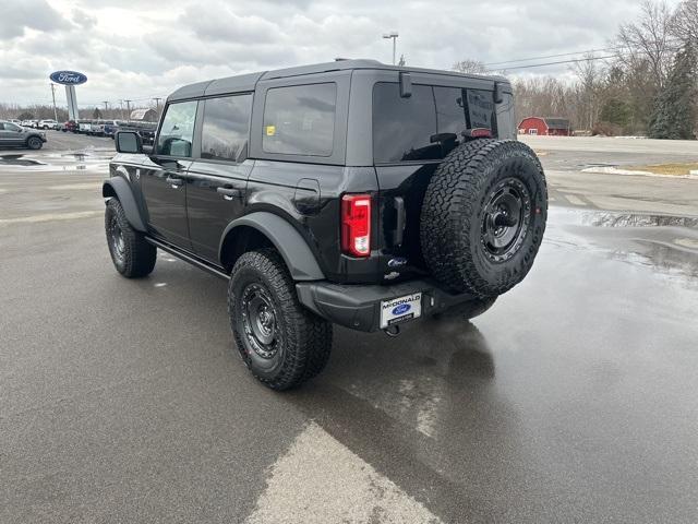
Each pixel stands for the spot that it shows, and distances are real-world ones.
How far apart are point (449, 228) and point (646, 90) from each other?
6713 cm

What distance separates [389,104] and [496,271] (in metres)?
1.18

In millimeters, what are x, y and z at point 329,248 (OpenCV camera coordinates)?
(-108, -77, 2848)

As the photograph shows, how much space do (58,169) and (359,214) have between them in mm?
19722

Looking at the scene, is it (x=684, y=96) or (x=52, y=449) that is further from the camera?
(x=684, y=96)

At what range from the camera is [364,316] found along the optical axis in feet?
9.09

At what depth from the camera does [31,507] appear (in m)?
2.29

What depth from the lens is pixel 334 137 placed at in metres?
2.86

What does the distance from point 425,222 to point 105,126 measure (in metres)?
50.1

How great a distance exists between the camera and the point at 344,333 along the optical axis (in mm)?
4293

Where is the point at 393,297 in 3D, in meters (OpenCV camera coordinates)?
(0.25, 0.20, 2.86)

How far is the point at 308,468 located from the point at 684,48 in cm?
6629

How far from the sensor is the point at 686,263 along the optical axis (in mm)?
6277

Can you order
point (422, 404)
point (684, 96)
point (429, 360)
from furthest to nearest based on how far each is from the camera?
point (684, 96)
point (429, 360)
point (422, 404)

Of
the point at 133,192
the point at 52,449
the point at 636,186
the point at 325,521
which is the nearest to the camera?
the point at 325,521

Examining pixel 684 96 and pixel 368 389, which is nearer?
pixel 368 389

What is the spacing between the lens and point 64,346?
3.96 metres

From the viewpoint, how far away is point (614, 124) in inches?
2475

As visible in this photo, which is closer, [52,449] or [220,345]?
[52,449]

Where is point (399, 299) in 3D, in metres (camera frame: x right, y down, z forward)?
(0.29, 0.22, 2.88)

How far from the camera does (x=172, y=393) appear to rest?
10.8ft

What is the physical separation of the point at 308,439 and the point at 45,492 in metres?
1.29

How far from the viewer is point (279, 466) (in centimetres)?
259
